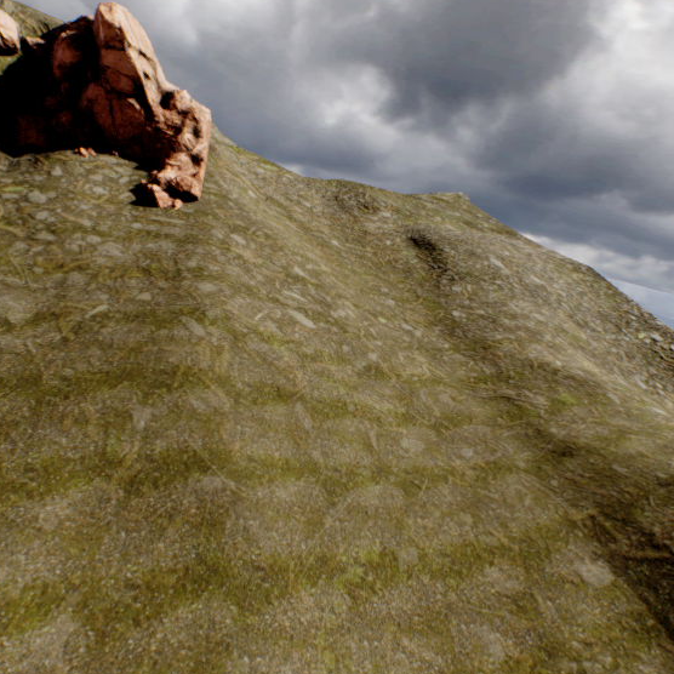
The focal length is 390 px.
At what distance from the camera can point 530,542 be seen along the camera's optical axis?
44.7 feet

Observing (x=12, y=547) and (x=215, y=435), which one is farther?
(x=215, y=435)

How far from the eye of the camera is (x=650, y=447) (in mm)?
16770

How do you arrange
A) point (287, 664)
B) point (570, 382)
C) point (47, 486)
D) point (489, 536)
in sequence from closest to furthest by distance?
point (287, 664), point (47, 486), point (489, 536), point (570, 382)

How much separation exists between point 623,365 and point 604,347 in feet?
6.67

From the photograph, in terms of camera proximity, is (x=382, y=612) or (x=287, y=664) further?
(x=382, y=612)

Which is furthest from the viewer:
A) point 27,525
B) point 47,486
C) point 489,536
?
point 489,536

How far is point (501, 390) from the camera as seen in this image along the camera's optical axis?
70.4 ft

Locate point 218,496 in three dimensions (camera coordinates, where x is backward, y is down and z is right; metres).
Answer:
(-11.48, 4.62, -3.45)

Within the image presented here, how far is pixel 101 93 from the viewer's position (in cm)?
2272

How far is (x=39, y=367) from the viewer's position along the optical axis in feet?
42.8

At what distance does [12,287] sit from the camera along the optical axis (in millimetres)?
15294

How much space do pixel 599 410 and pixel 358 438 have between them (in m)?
13.3

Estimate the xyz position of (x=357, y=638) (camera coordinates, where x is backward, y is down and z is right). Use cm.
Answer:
(-1008, 756, 50)

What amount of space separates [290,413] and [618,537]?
12.2 meters

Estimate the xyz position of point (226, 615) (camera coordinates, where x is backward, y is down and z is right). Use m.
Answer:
(-9.54, 6.64, -2.66)

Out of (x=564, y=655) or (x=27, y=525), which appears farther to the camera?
(x=564, y=655)

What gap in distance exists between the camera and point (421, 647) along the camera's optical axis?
10.5 metres

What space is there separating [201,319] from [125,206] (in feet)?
33.6

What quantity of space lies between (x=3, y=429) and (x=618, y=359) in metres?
41.0

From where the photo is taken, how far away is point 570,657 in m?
11.0

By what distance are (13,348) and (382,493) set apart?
1380 centimetres

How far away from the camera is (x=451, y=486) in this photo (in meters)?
15.1
